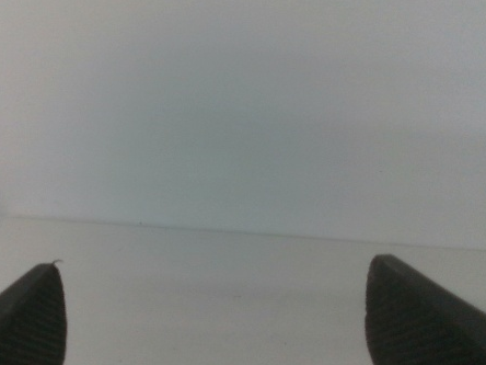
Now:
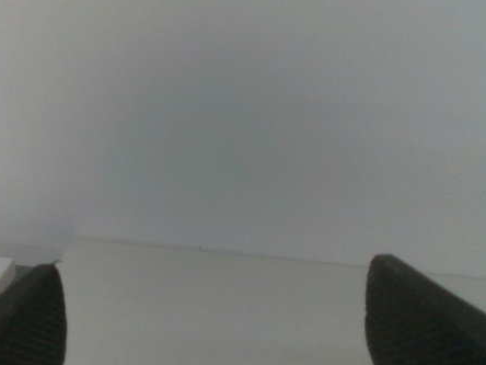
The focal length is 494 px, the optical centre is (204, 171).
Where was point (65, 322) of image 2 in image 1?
on the gripper
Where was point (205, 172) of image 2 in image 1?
[142, 148]
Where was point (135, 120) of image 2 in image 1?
[66, 94]
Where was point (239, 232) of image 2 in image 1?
[177, 208]
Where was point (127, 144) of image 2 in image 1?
[59, 119]
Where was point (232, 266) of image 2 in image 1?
[171, 242]
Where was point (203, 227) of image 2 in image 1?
[141, 203]
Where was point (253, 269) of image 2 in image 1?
[191, 243]
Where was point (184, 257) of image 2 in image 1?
[122, 233]
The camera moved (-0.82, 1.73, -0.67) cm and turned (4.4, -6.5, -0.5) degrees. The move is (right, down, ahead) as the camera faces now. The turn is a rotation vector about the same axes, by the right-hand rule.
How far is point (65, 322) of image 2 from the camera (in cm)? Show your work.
Same point in image 1: it moves with the camera, so can't triangulate
Depth ≈ 11.9 cm
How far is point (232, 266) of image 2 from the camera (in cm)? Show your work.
Same point in image 1: (171, 242)
Lens distortion: small
Without the rotation = (171, 242) rotated by (-4.4, 6.5, 0.5) degrees = (226, 281)
Shift in y = 281 - 266 = 15 px
Pixels from centre = 281 - 171 = 110 px
Depth = (focal length · move down - pixels from centre · move ahead) / shift = (494 · 1.73 - 110 · (-0.67)) / 15 = (854.62 - (-73.7)) / 15 = 928.32 / 15 = 61.9 cm
